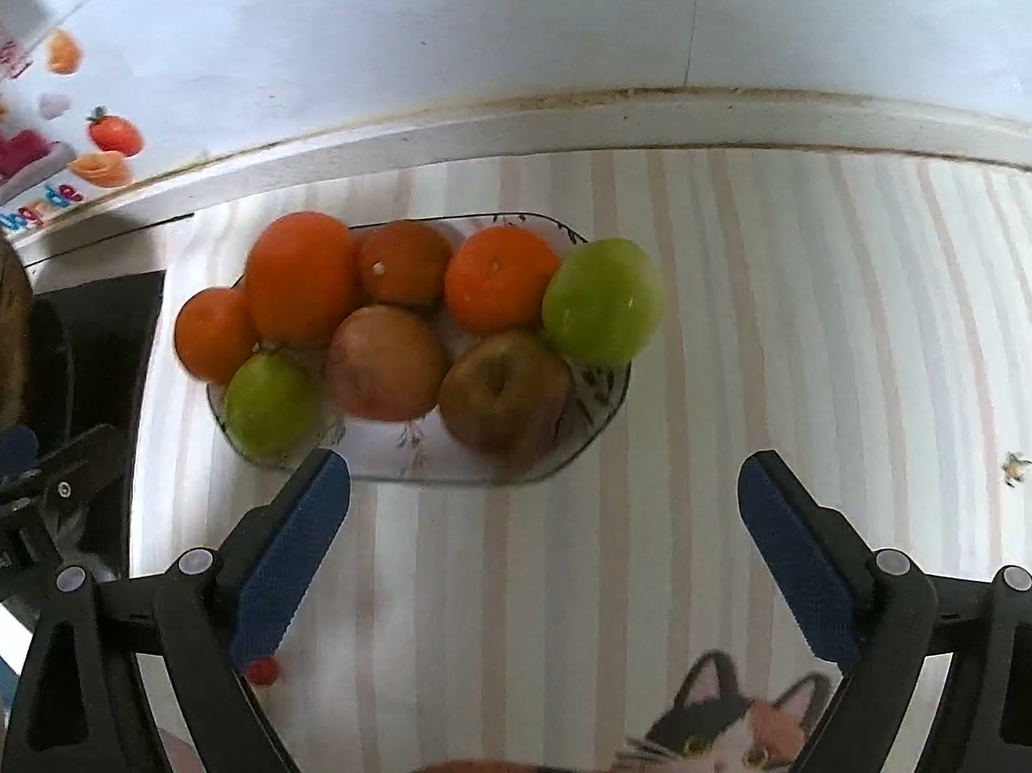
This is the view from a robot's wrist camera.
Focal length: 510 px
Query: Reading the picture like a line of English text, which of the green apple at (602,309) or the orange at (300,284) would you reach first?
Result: the orange
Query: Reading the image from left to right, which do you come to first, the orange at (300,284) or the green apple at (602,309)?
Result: the orange
